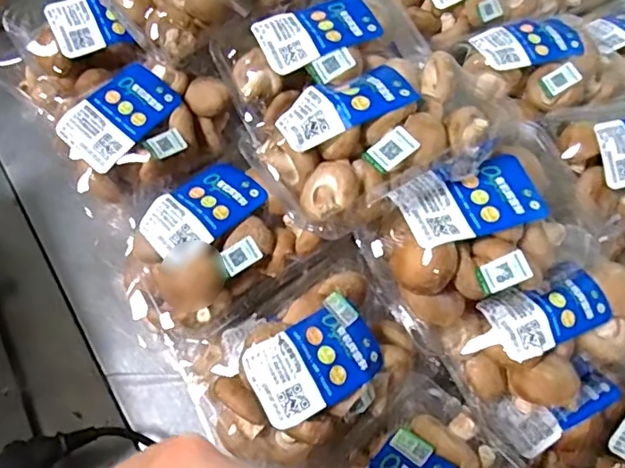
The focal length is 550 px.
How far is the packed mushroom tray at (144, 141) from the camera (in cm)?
49.8
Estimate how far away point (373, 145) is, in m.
0.368
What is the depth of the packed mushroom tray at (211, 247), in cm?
45.4
